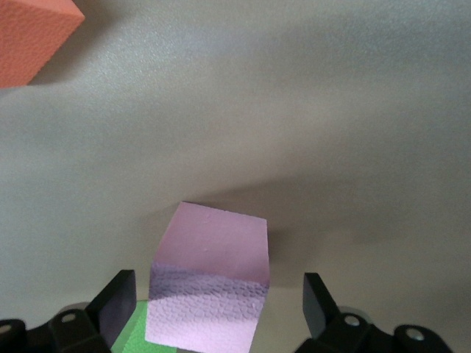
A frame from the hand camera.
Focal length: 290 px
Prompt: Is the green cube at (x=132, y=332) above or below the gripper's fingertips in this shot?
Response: Below

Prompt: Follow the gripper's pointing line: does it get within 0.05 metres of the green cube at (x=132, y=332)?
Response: No

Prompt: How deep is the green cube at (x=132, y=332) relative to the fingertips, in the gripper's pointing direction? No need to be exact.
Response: 4 centimetres

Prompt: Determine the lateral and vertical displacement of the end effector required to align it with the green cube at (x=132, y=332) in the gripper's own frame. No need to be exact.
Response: 7 centimetres left; 5 centimetres down

